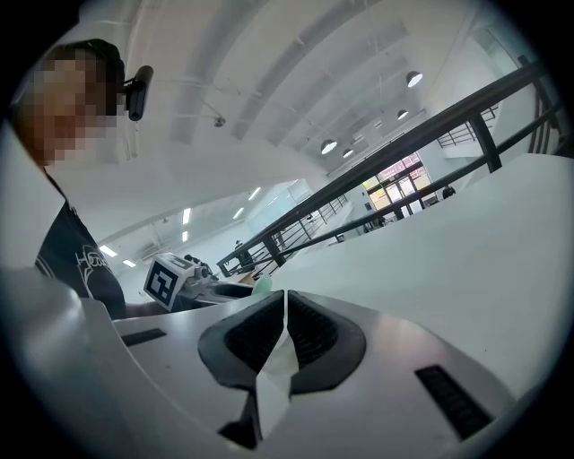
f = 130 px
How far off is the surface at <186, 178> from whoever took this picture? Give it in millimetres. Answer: ~2424 millimetres
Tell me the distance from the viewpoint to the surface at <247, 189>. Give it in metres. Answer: ~3.558 metres
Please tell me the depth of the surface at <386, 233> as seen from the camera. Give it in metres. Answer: ~0.427 metres
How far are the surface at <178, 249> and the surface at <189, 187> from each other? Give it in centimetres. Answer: ~429.3 centimetres
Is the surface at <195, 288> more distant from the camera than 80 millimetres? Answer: yep
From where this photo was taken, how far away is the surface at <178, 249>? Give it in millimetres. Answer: ~5168 millimetres
